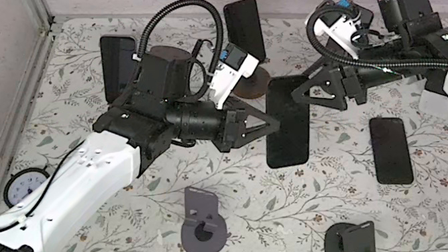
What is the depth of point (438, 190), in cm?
95.1
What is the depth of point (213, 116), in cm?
70.6
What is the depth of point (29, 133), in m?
1.030
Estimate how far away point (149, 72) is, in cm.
64.3
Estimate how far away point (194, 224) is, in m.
0.857
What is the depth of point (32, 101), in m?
1.115
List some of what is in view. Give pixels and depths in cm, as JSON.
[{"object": "front right black stand", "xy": [345, 238], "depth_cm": 80.3}, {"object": "front left grey round stand", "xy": [204, 230], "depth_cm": 84.6}]
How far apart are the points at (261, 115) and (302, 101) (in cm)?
6.5
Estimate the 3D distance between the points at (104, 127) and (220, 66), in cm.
18.7
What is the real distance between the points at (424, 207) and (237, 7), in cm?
52.0
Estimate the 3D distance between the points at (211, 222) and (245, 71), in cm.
29.3
